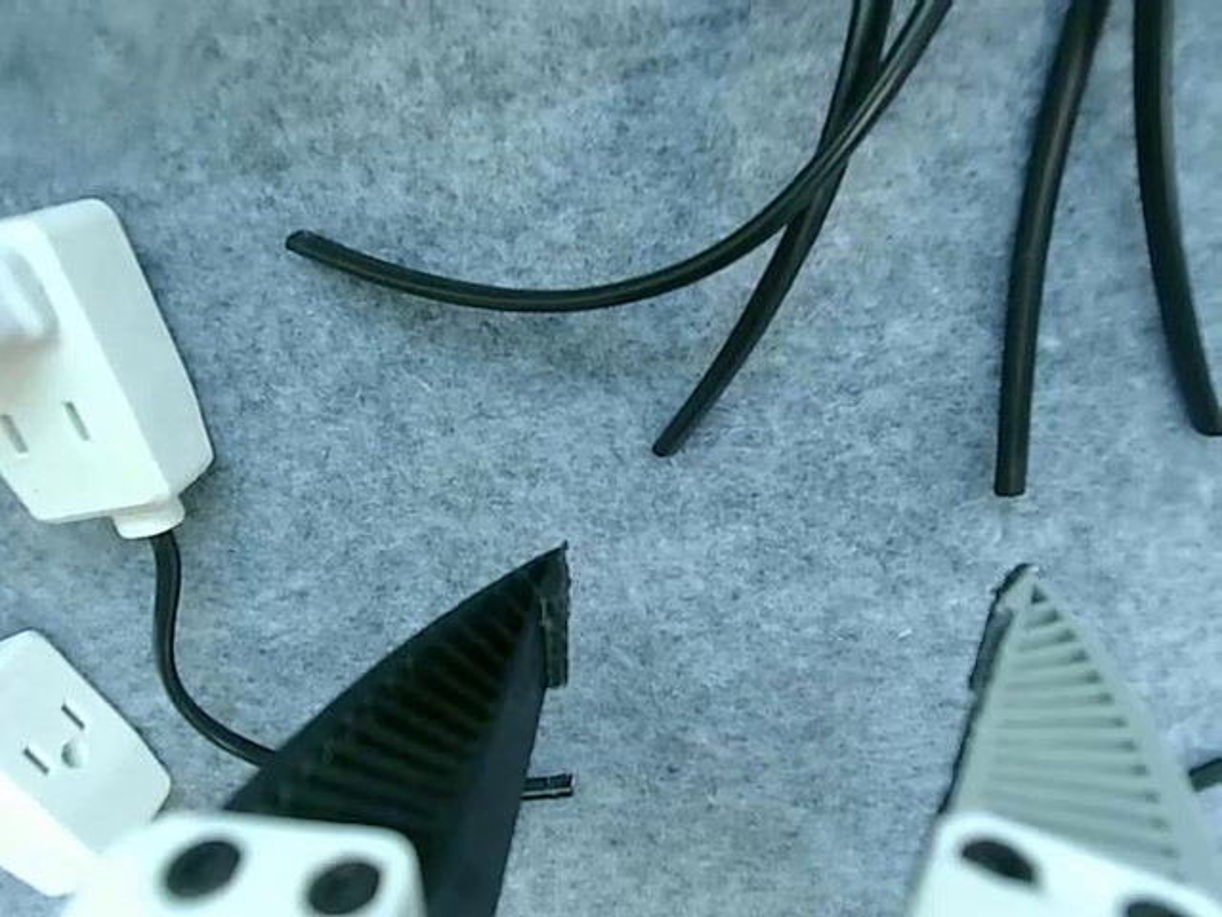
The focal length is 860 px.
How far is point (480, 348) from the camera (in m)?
0.15
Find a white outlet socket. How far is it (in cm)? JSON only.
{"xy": [86, 363], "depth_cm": 14.2}
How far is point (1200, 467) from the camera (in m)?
0.16
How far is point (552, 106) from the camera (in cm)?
14.1
